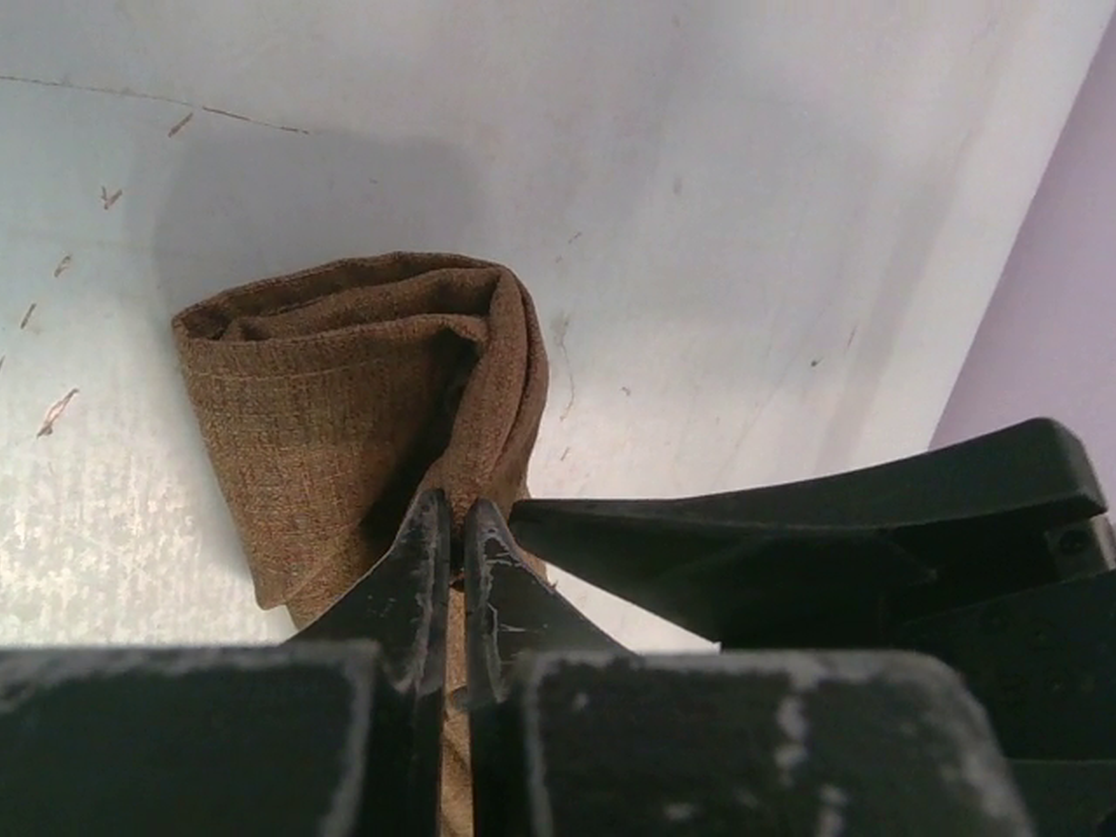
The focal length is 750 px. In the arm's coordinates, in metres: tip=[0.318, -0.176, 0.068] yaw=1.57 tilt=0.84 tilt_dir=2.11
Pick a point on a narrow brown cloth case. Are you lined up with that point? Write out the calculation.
Narrow brown cloth case: at (367, 367)
Going straight down, the gripper lands at: (375, 458)
Gap right in the picture ≈ 0.000 m
Gap up in the picture ≈ 0.023 m
Picture right, in the arm's axes = (cos(yaw), sin(yaw)) = (cos(1.57), sin(1.57)) = (0.001, 1.000)
Picture up, in the arm's axes = (-sin(yaw), cos(yaw)) = (-1.000, 0.001)
Move = gap right × picture right + gap up × picture up = 0.000 × (0.001, 1.000) + 0.023 × (-1.000, 0.001) = (-0.023, 0.000) m
Goal = tip + move = (0.318, -0.176) + (-0.023, 0.000) = (0.295, -0.176) m
Distance to move = √((-0.023)² + 0.000²) = 0.023 m
Lined up (within 0.02 m)? 0.023 ≥ 0.02, so no
